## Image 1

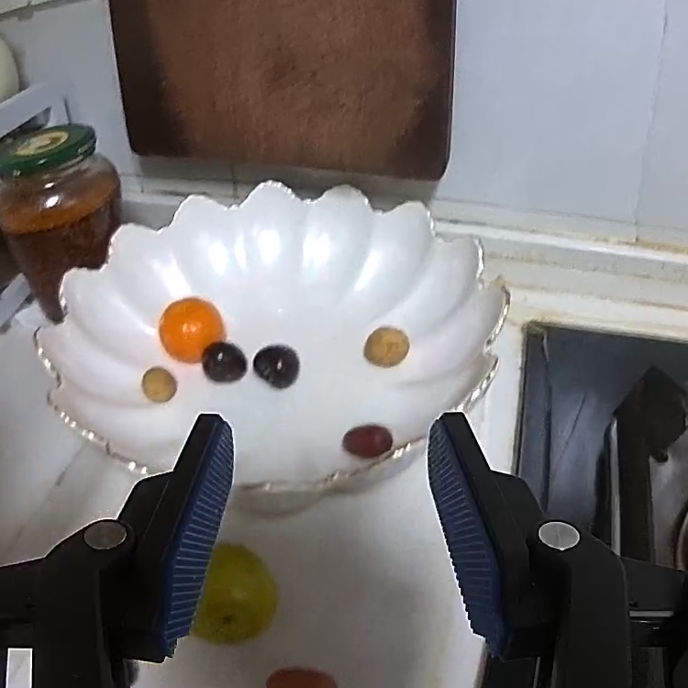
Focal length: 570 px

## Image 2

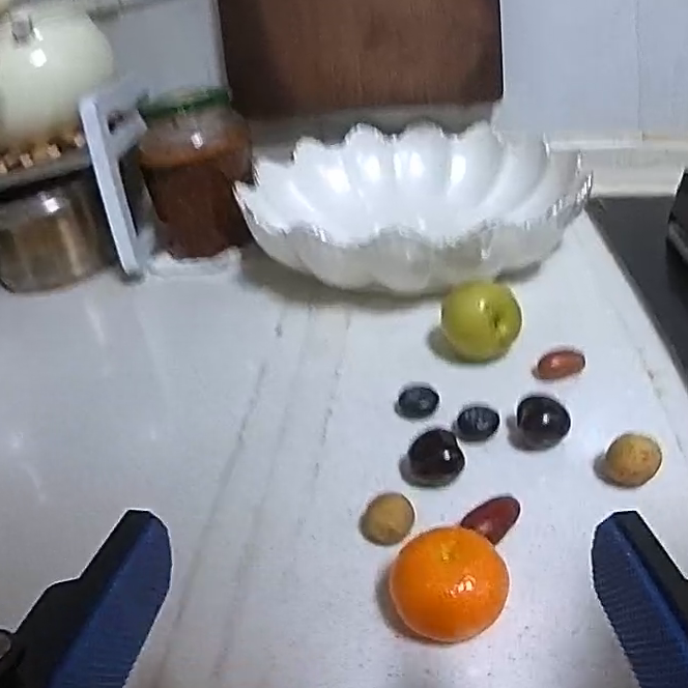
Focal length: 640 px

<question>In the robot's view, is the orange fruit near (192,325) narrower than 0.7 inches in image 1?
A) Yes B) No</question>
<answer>B</answer>
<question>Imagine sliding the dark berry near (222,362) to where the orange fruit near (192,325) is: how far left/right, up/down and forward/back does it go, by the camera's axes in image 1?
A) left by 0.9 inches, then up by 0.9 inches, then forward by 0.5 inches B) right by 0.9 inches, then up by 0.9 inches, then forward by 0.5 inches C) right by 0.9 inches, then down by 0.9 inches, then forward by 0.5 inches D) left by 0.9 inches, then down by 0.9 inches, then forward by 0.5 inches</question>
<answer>A</answer>
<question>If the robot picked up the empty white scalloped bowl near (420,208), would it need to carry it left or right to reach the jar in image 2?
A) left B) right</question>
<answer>A</answer>
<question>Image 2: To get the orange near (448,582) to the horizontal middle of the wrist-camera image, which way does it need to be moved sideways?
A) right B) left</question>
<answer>B</answer>
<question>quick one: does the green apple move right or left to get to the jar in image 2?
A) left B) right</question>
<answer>A</answer>
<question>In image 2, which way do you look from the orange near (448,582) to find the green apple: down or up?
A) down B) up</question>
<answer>B</answer>
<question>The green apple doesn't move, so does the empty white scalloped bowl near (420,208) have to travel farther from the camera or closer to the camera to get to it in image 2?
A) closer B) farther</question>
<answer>A</answer>
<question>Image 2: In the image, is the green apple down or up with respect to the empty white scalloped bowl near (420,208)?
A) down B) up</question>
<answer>A</answer>
